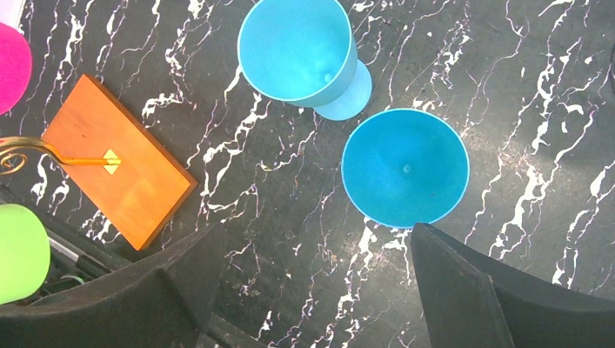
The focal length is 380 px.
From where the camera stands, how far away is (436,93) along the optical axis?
40.0cm

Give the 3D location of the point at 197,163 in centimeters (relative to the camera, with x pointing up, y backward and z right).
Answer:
(1.4, -48.3, -13.8)

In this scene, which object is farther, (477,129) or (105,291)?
(477,129)

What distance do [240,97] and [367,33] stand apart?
6.57 inches

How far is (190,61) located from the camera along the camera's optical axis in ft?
1.576

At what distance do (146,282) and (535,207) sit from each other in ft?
1.302

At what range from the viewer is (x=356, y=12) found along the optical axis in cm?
41.9

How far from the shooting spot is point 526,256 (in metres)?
0.379

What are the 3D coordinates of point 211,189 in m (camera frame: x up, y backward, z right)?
(-0.019, -0.479, -0.120)

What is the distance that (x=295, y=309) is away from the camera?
0.454 metres

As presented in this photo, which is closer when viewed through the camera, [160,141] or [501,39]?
[501,39]

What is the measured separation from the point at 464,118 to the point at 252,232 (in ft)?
0.907

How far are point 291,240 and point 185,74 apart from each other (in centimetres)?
24.7

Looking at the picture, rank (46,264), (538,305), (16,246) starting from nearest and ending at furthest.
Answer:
(538,305) → (16,246) → (46,264)

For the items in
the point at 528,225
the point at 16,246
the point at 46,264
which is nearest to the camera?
the point at 16,246

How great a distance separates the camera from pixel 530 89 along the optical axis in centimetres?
37.4

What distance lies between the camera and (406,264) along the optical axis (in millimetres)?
415

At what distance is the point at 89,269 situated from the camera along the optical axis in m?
0.536

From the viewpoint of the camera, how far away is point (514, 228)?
1.254 ft

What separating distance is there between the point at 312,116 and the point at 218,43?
0.151m

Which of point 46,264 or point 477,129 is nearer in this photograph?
point 46,264

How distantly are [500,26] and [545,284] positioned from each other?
0.377 metres

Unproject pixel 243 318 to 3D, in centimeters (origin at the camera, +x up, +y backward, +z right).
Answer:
(-18.3, -47.4, -8.0)
